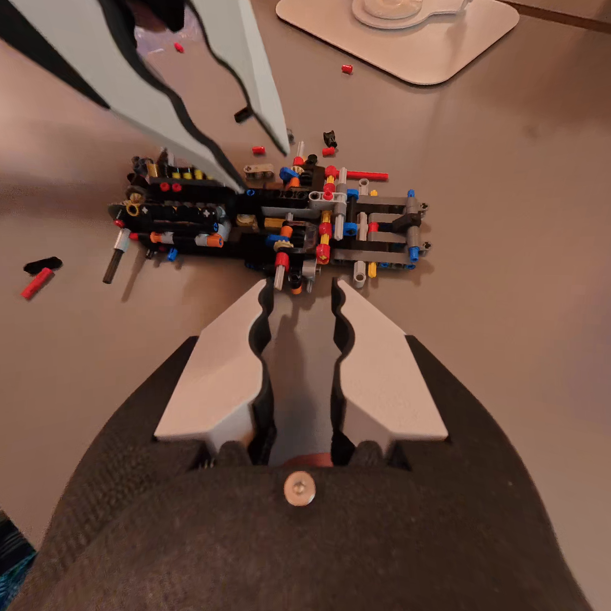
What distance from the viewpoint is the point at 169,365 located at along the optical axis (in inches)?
3.14

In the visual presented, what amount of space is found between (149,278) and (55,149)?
175 millimetres

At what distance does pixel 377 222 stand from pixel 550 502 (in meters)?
0.18

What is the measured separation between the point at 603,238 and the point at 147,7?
0.30m

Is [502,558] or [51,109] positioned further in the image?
[51,109]

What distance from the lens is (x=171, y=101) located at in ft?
0.37

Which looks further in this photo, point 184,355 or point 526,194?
point 526,194

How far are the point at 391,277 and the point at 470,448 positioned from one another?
0.422ft

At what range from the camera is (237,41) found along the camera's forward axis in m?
0.10

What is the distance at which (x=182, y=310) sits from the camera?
17.3 cm

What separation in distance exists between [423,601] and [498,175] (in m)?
0.26

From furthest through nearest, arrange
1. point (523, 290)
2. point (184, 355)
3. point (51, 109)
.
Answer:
point (51, 109)
point (523, 290)
point (184, 355)

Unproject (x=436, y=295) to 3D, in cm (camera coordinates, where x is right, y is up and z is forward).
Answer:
(8.4, 0.7, 17.1)

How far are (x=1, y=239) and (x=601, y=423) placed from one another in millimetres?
410

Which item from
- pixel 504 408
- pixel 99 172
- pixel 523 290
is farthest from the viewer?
pixel 99 172

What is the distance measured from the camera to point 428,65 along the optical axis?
0.830 feet

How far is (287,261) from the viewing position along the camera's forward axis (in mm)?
157

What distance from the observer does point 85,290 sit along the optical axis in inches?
7.12

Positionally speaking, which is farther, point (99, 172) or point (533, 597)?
point (99, 172)

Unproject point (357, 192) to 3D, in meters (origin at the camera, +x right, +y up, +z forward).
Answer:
(0.034, 0.076, 0.176)

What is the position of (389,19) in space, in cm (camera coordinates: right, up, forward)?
(8.7, 29.7, 27.5)

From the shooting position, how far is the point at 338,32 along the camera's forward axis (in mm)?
279

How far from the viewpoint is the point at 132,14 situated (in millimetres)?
117
